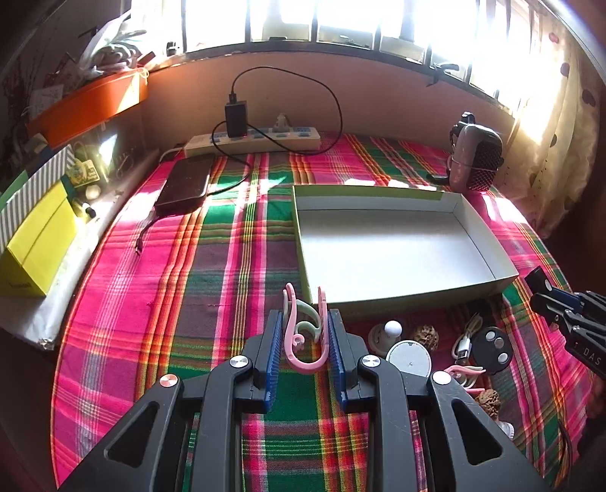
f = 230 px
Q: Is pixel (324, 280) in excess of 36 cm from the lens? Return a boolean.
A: false
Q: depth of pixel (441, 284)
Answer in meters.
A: about 0.208 m
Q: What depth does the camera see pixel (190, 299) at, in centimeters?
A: about 18.8 cm
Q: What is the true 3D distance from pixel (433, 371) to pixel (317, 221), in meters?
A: about 0.192 m
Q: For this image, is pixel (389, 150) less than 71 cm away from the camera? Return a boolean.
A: true
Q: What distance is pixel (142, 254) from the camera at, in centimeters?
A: about 21.9 cm
